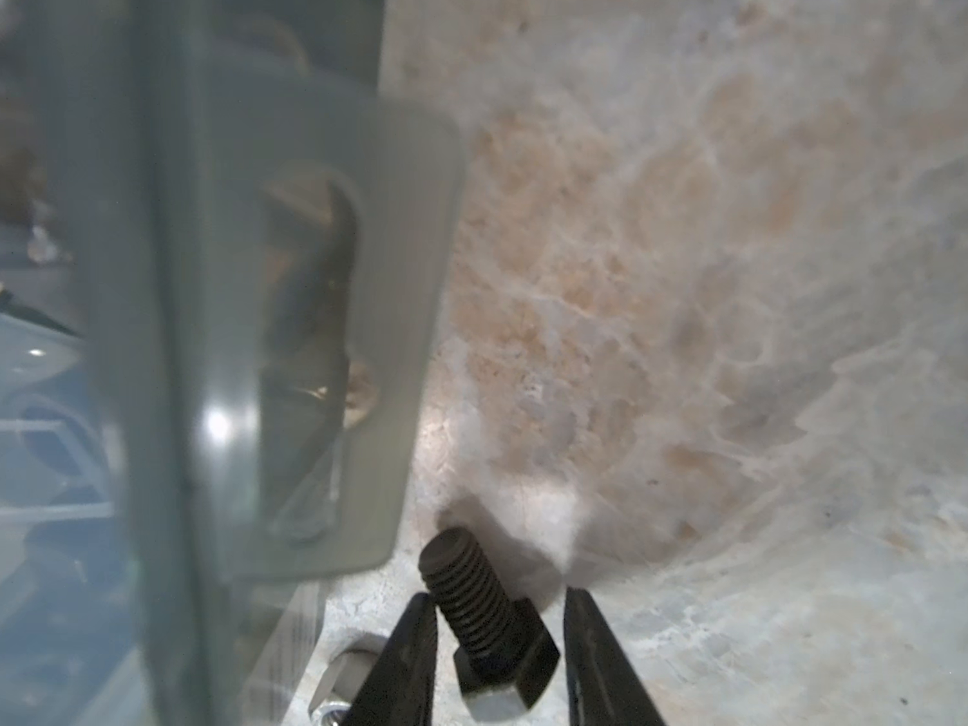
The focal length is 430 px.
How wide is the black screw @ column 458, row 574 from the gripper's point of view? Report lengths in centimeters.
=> 1.3 cm
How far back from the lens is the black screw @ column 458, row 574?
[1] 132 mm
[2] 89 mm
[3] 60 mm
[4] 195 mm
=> 2
